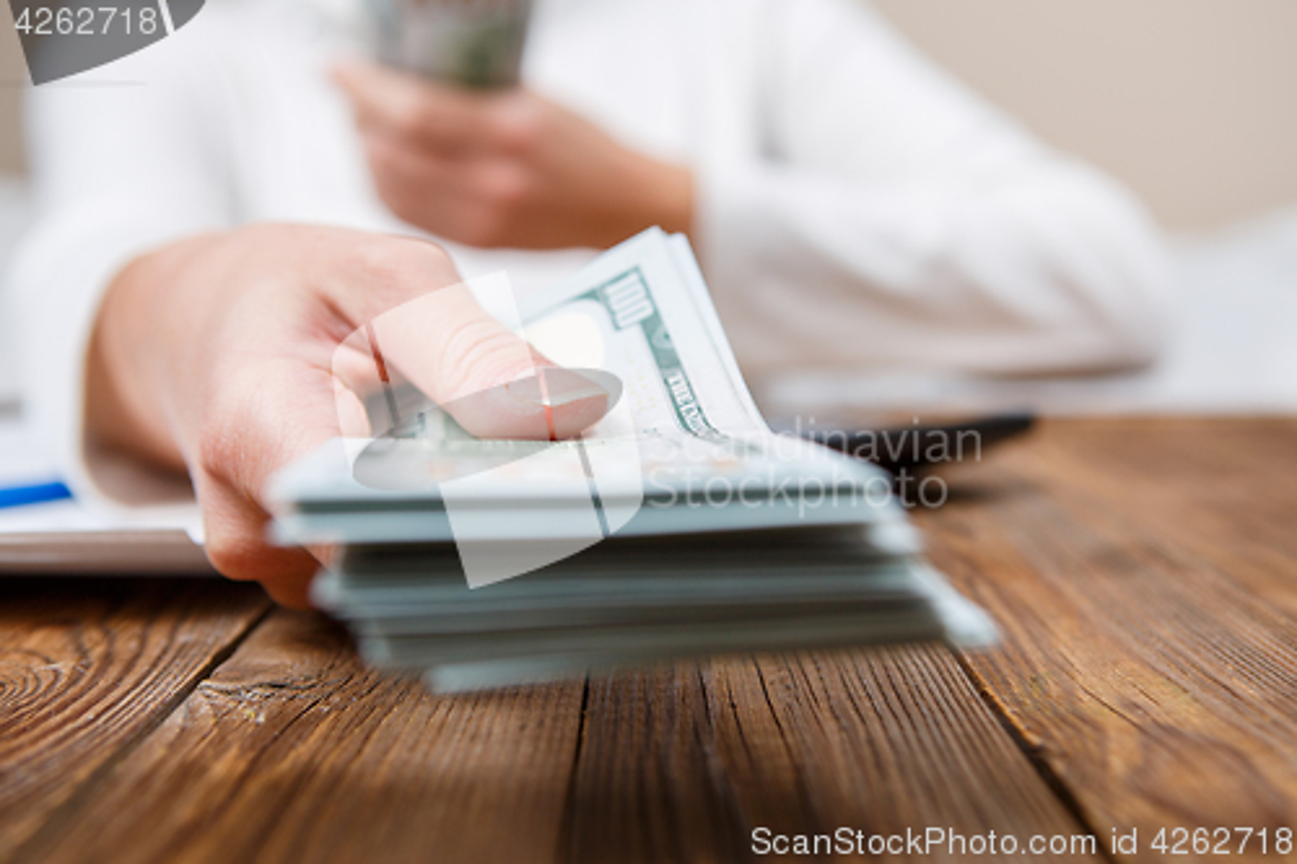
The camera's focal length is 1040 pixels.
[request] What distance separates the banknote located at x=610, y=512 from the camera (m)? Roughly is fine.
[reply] 0.11 m.
